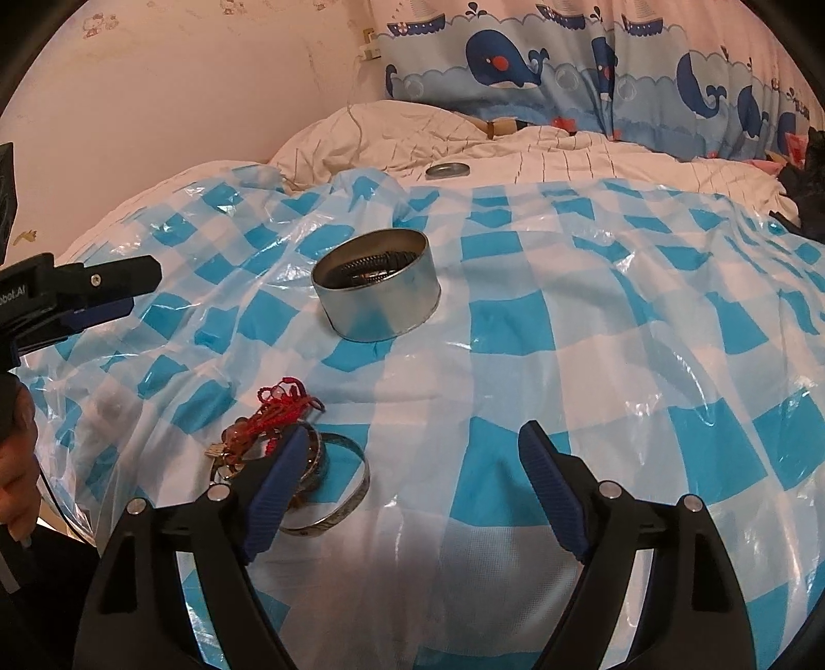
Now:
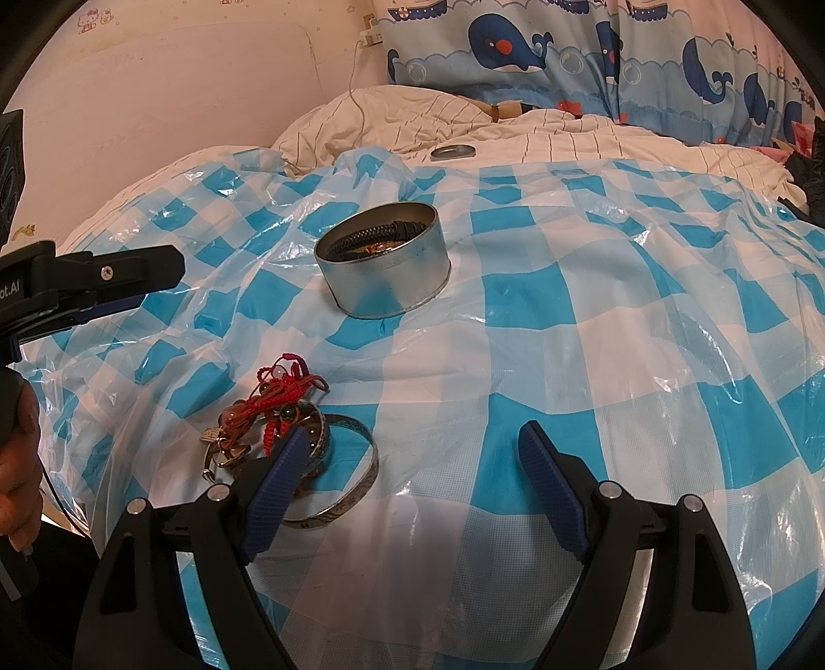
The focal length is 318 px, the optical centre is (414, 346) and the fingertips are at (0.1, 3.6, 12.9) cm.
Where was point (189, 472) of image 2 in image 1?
[195, 484]
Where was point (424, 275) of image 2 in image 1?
[414, 301]
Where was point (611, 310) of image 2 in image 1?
[589, 337]
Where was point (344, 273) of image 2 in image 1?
[339, 299]
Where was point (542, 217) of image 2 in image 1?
[529, 243]
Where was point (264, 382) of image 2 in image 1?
[265, 402]
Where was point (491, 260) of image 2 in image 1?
[478, 287]
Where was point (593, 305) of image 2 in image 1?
[572, 332]
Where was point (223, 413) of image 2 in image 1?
[226, 430]
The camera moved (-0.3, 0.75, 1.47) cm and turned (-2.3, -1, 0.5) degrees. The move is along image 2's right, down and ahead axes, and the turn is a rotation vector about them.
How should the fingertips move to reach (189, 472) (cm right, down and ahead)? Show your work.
Same point in image 1: (195, 484)
Lens distortion: too large to triangulate
Depth by eye ≈ 11.9 cm
Right of the camera ≈ -11.1 cm
Down from the camera ≈ 6.3 cm
From the fingertips = (right, down, depth) - fingertips = (-11.1, 6.3, 11.9) - (0.1, 3.6, 12.9) = (-11.2, 2.7, -1.0) cm
Would the fingertips close on that exact spot? no
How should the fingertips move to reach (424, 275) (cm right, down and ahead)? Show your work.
Same point in image 1: (414, 301)
Lens distortion: too large to triangulate
Depth by eye ≈ 21.2 cm
Right of the camera = (x - centre x) * depth / focal length = (424 - 414) * 21.2 / 318 = 0.7 cm
Down from the camera = (y - centre y) * depth / focal length = (275 - 346) * 21.2 / 318 = -4.7 cm
From the fingertips = (right, down, depth) - fingertips = (0.7, -4.7, 21.2) - (0.1, 3.6, 12.9) = (0.6, -8.3, 8.3) cm
Would the fingertips close on that exact spot? no
